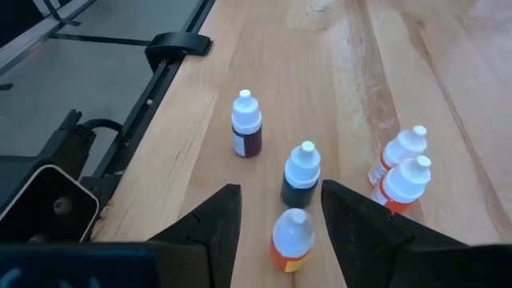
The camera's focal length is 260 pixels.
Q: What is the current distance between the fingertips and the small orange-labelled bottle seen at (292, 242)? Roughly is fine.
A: about 2cm
